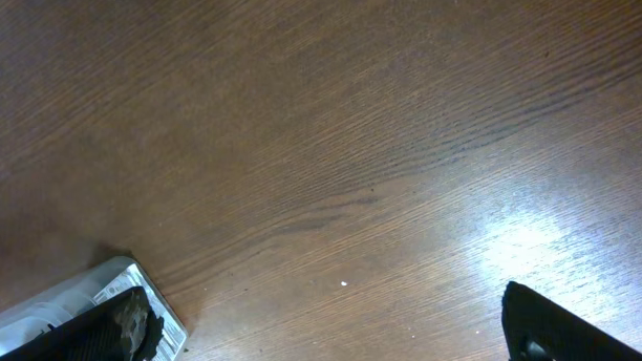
Relative to the camera, pixel x=112, y=17 sits at a depth of 25.9 cm.
The real-world distance between pixel x=182, y=167 and pixel x=168, y=119 is approximately 4.2 cm.
The camera depth at pixel x=437, y=340 is 32.1 cm.
